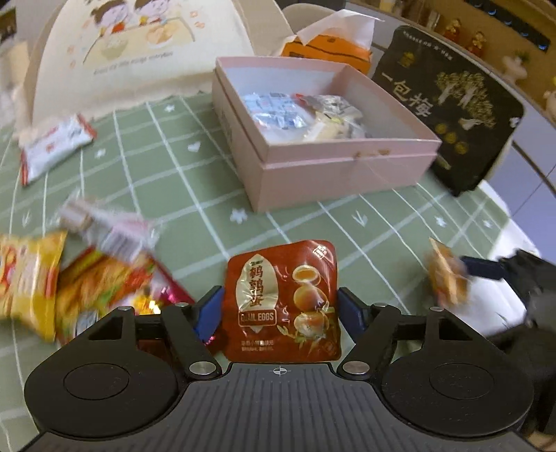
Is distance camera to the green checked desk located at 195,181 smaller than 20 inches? yes
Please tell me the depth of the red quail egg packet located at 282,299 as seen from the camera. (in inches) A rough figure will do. approximately 5 inches
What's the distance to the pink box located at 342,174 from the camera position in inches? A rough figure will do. approximately 8 inches
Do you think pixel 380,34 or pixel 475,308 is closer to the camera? pixel 475,308
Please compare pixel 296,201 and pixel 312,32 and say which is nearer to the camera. pixel 296,201
